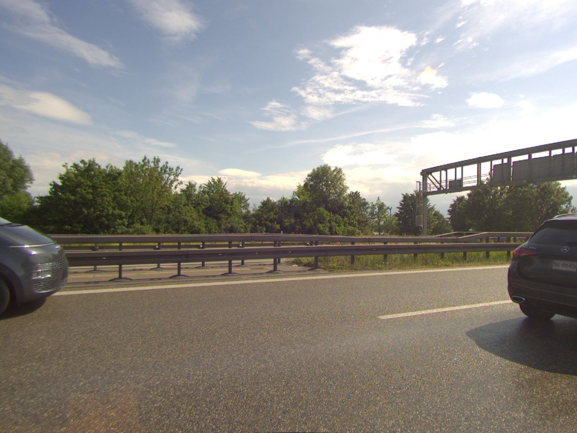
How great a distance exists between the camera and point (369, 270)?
10.2 metres

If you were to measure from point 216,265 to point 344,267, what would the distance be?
13.4 feet

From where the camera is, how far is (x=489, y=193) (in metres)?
50.8

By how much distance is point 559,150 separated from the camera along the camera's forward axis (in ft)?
89.8

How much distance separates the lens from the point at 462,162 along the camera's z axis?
36.7 m

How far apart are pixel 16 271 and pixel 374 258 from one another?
30.8 feet

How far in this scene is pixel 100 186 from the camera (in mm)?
29038

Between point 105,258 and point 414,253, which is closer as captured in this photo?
point 105,258

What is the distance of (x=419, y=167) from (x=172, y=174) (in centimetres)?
2723

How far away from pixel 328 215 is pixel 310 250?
101ft

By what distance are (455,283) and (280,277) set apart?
13.8 ft

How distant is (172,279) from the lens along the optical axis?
8228 mm

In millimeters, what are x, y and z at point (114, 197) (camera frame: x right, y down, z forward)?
(-14977, -1582, 31191)

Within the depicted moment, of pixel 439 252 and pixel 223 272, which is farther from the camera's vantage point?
pixel 439 252

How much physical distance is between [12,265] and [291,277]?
5371 millimetres

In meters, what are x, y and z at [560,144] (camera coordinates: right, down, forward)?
(21.96, -5.60, 27.87)

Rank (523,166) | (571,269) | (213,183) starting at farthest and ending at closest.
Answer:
1. (213,183)
2. (523,166)
3. (571,269)

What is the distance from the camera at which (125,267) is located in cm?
1061

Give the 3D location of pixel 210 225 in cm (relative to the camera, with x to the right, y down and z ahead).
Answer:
(-771, 85, 3530)

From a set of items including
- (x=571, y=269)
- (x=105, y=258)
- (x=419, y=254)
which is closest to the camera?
(x=571, y=269)

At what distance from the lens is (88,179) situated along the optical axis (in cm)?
2923

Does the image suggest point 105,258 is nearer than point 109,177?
Yes

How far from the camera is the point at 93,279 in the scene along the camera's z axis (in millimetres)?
8294
